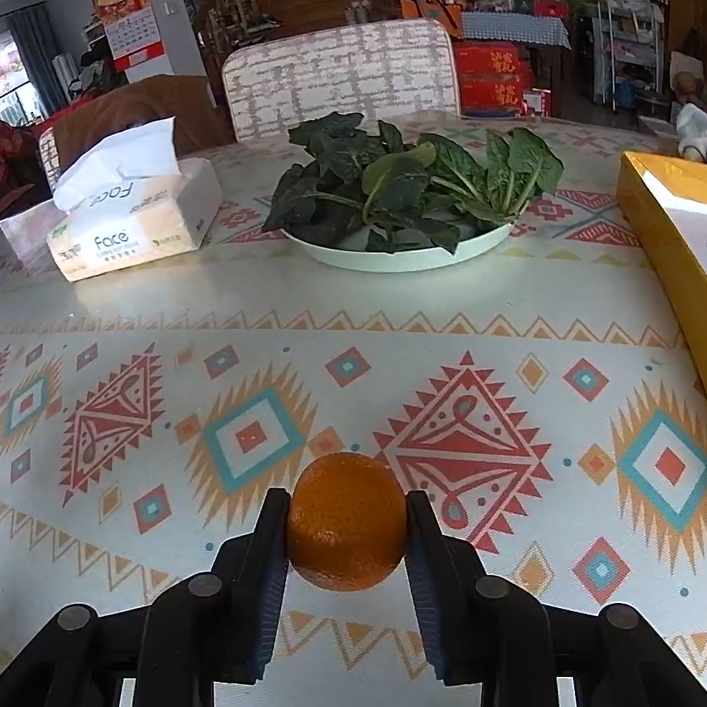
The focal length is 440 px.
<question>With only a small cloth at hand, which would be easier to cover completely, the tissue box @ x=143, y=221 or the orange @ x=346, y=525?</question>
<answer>The orange</answer>
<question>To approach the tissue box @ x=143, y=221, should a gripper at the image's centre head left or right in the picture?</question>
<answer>Left</answer>
